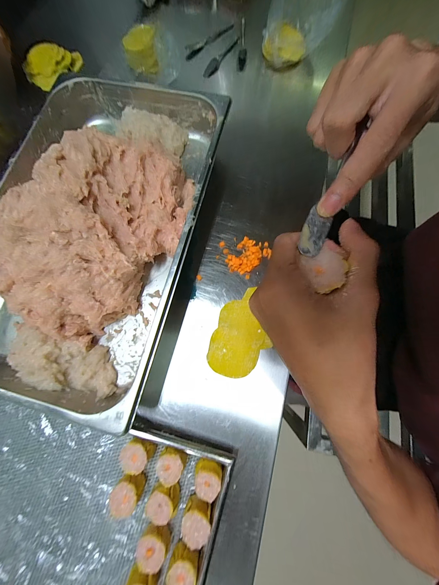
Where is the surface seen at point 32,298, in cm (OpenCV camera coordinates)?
(-24.8, 0.8, 28.2)

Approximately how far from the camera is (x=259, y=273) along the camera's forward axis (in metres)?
0.355

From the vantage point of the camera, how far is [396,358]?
0.983 feet

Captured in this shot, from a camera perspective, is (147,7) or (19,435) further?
(147,7)

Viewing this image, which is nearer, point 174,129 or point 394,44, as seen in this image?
point 394,44

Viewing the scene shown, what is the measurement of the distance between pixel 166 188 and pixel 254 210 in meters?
0.154

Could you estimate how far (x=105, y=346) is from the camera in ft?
1.090

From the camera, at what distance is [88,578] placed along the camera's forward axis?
10.62 inches

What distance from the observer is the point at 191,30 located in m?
0.619

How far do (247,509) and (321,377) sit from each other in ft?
0.880

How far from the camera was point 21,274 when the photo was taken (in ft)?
0.908

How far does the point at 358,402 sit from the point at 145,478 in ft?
1.025

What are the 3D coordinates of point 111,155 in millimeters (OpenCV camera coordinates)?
(-173, -221, 341)

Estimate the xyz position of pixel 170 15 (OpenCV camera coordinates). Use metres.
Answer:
(-0.136, -0.771, 0.591)

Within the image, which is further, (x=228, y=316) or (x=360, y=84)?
(x=228, y=316)

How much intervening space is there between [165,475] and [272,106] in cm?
81.0

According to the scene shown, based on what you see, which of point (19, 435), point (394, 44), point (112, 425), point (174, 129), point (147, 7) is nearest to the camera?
point (394, 44)

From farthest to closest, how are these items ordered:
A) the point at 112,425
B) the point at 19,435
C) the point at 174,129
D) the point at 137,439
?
1. the point at 174,129
2. the point at 19,435
3. the point at 137,439
4. the point at 112,425

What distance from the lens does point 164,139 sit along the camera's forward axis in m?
0.386

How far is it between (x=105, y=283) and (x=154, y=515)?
299 millimetres

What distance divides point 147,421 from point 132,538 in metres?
0.140

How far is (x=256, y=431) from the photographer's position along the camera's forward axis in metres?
0.304

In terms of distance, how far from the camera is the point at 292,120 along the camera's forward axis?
625 mm
